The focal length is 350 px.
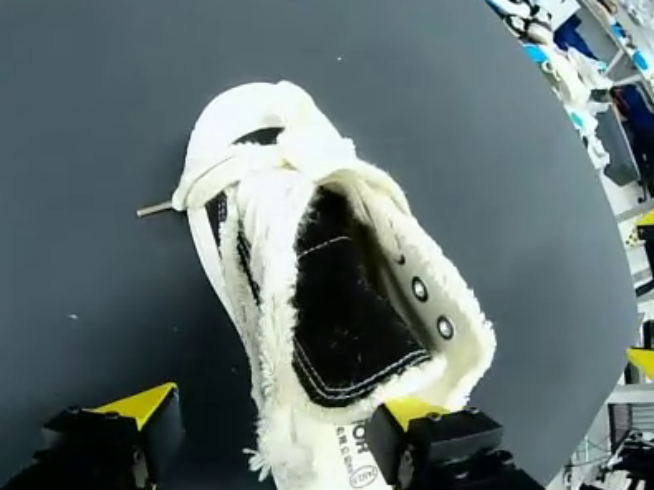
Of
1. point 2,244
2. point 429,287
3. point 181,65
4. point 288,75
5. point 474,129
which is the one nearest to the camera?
point 429,287

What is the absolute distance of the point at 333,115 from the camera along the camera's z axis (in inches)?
9.65

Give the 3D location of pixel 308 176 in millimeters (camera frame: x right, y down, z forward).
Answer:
(-6, -25, 126)

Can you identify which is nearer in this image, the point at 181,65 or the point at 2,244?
the point at 2,244

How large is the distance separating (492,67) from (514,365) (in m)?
0.351

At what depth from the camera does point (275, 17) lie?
0.264 meters

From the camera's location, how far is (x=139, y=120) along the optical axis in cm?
19.3

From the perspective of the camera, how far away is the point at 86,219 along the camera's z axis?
0.165 m

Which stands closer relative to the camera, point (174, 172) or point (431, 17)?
point (174, 172)

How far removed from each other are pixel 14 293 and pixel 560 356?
0.429 meters

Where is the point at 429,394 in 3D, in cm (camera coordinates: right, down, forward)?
(3.8, 5.2, 11.4)

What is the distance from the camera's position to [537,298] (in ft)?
0.894

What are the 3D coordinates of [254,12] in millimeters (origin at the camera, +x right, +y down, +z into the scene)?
(-56, -209, 258)

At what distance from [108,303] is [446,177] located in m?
0.252

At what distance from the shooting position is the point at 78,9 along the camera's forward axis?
20.2 cm

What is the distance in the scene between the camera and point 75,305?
0.150 m

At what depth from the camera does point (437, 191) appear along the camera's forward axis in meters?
0.259

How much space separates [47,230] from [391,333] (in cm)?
18.9

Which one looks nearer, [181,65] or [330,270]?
[330,270]

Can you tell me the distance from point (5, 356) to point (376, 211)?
20.6 cm

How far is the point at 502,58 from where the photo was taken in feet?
1.306

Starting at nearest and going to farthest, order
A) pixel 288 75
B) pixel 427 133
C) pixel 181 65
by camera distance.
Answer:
1. pixel 181 65
2. pixel 288 75
3. pixel 427 133
